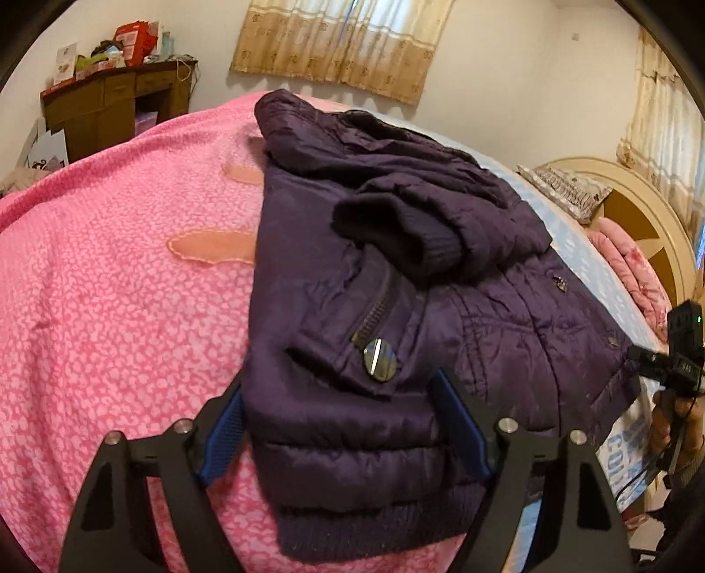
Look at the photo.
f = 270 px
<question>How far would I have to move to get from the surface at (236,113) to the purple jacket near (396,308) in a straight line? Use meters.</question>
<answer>Roughly 0.435m.</answer>
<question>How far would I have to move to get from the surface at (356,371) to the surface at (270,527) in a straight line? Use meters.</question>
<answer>Roughly 0.063m.</answer>
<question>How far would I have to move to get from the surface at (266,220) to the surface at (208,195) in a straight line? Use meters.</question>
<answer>Roughly 0.062m.</answer>
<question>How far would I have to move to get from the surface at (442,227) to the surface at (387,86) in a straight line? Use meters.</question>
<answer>Roughly 1.992m.</answer>
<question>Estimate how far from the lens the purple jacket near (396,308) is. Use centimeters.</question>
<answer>Roughly 11.3cm.</answer>
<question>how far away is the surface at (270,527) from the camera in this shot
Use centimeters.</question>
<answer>Roughly 6.1cm.</answer>
